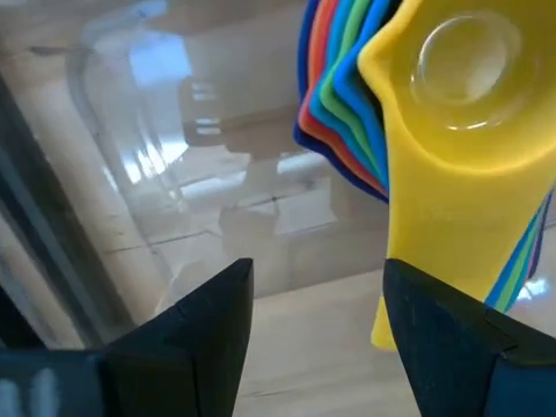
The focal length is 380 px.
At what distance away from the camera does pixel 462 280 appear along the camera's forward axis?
117mm

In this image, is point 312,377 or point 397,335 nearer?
point 397,335

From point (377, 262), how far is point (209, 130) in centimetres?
10.8

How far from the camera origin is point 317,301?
0.208m

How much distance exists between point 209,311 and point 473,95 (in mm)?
123

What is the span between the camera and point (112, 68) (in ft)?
0.524

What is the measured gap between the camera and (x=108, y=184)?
18.1 cm

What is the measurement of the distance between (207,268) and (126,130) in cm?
7.9

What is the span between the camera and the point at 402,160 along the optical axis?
101 millimetres

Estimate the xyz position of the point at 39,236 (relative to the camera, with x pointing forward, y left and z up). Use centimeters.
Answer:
(19.3, 12.1, -1.4)

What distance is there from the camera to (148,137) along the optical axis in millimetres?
172

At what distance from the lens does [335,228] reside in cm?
18.9

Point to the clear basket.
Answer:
[137, 174]

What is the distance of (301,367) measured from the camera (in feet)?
0.748

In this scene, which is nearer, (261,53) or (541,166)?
(541,166)

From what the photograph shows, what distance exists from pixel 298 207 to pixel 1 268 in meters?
0.160

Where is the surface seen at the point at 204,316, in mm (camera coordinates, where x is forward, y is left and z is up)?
(69, 13, -20)

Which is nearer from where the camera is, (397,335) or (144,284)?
(397,335)
